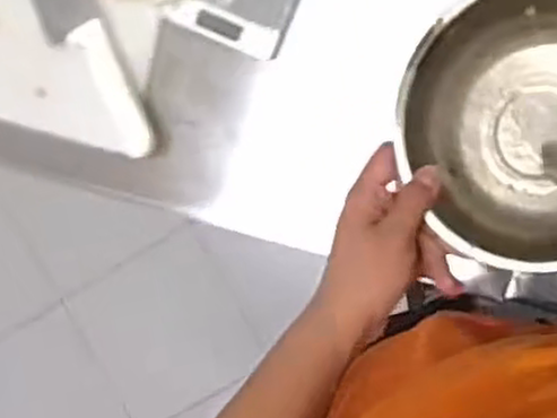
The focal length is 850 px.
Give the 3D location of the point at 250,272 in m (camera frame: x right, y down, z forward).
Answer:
(-0.050, 0.119, 1.569)

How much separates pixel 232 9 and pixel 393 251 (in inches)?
11.75

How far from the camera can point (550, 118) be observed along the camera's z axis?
0.646 metres

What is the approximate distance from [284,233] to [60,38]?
10.23 inches

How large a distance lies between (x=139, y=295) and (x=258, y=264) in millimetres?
249

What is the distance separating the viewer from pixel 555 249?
61.7 centimetres

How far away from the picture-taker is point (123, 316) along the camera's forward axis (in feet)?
5.462

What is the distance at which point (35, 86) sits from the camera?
2.678 feet

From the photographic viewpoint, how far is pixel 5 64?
826mm

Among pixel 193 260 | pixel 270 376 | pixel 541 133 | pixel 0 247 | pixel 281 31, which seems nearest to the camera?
pixel 270 376

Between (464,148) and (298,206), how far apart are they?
0.209 meters

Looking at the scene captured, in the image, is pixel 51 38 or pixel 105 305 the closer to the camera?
pixel 51 38

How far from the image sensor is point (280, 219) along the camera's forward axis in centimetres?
82.0

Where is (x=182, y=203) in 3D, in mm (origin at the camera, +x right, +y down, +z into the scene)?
(-89, -3, 818)

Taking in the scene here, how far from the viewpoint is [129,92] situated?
2.558ft

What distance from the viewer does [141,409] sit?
1.640m

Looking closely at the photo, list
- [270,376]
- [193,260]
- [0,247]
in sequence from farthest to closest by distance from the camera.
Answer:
1. [0,247]
2. [193,260]
3. [270,376]

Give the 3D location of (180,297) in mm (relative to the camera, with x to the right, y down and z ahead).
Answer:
(-182, 169, 1615)

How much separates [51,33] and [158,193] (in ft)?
0.540

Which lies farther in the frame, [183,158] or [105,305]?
[105,305]

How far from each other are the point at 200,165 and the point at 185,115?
0.047 metres

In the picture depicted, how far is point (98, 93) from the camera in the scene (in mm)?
785
